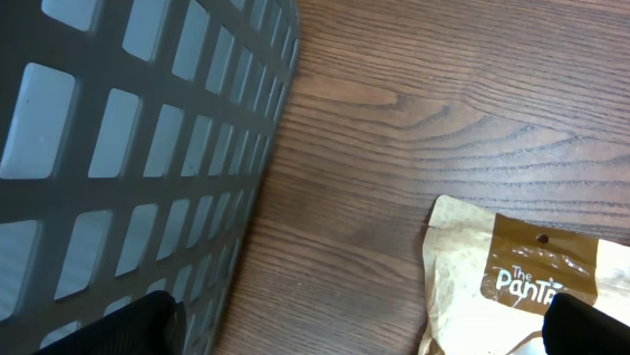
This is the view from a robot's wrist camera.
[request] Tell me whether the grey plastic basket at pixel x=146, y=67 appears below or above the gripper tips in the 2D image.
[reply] above
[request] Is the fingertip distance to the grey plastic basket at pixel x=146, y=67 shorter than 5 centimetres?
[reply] no
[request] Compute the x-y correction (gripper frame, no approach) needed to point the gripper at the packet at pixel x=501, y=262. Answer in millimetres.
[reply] 100 millimetres to the right, then 80 millimetres down
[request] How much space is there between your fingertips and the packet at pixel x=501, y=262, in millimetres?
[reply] 177 millimetres
